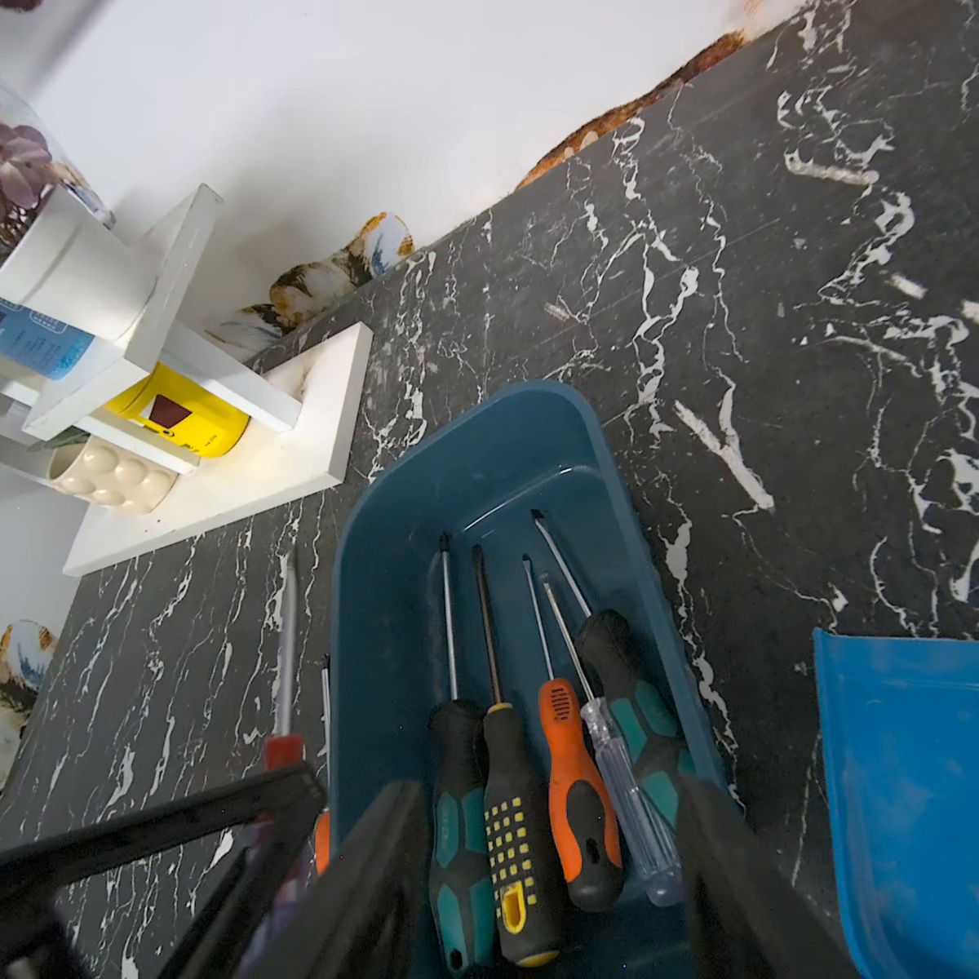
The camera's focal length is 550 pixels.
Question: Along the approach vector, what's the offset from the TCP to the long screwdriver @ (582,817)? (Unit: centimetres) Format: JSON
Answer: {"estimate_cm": 8.1}

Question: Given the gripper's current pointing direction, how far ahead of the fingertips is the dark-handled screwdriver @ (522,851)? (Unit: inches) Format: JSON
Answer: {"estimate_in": 3.1}

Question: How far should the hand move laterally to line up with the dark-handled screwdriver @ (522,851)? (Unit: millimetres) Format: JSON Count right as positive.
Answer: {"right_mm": -13}

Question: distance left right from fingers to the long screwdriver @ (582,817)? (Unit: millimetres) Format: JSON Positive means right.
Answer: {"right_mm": 11}

